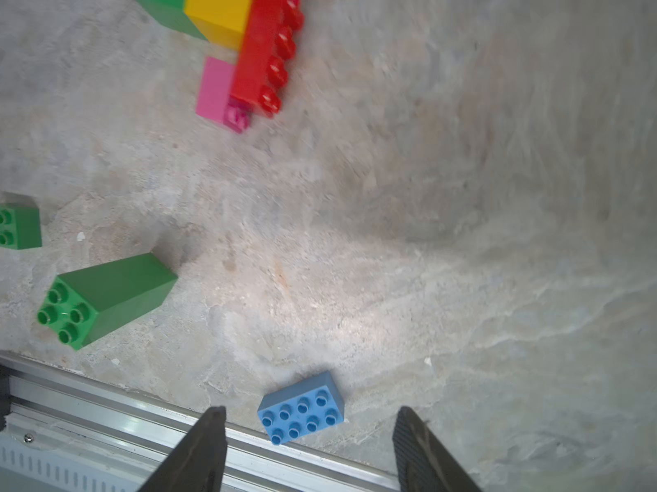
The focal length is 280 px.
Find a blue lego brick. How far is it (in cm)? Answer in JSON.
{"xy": [301, 408], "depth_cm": 21.8}
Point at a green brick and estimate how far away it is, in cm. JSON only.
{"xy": [96, 298], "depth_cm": 16.8}
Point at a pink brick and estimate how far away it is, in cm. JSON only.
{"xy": [214, 108], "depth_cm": 17.5}
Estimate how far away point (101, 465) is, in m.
0.282
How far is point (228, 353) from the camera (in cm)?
24.1
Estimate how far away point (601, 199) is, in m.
0.179
